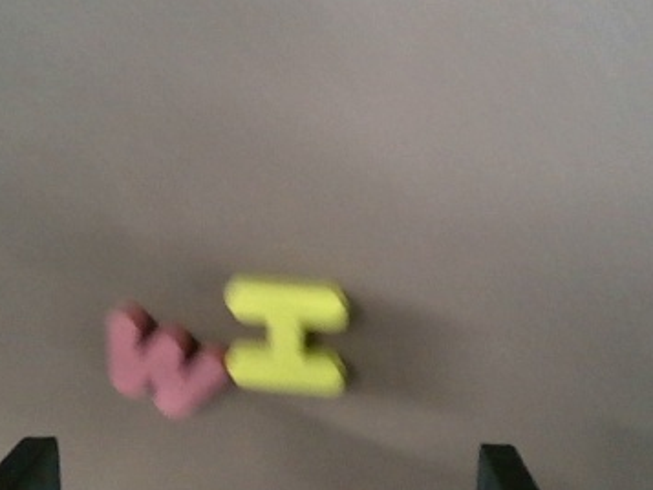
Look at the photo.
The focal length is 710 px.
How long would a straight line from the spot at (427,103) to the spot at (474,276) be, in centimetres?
4.8cm

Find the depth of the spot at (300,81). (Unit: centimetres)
17.7cm

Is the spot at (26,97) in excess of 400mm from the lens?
no

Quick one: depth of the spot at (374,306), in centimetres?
19.6cm

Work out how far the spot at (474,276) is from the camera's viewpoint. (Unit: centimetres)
19.0cm

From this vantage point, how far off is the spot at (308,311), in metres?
0.191m

